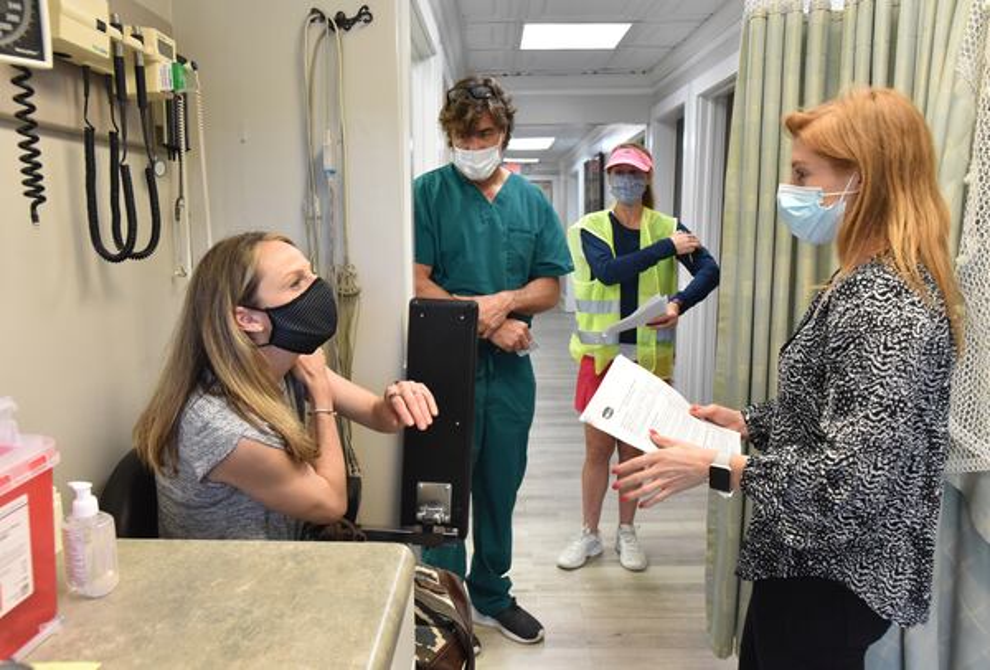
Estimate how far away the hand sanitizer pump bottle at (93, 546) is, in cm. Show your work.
Edge pixels: (86, 481), (93, 597)
Physical size ~ 14.0 cm
Size in pixels = sqrt((93 - 86)**2 + (597 - 481)**2) = 116 px
Focal length ~ 690 px
Distance = focal length * physical size / size in pixels = 690 * 14.0 / 116 = 83.3 cm
